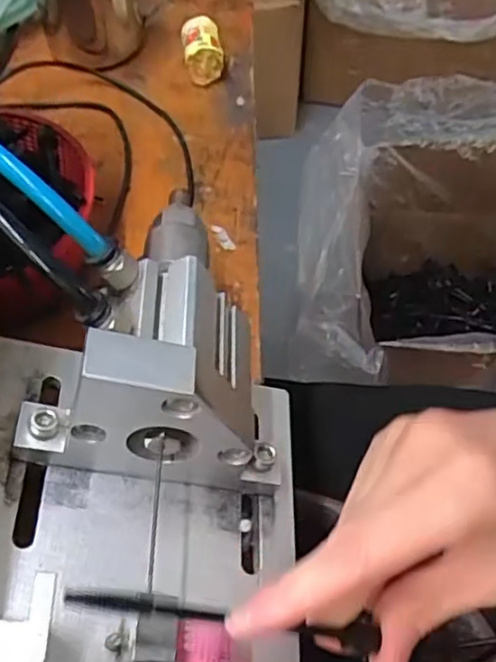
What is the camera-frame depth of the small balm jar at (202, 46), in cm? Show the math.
Opposite edges: (193, 17), (211, 85)
True size across the view ≈ 4.7 cm
Apparent size = √((211 − 193)² + (85 − 17)²) = 70 px
Focal length ≈ 670 px
Depth = focal length × true size ÷ apparent size = 670 × 4.7 ÷ 70 = 45.0 cm
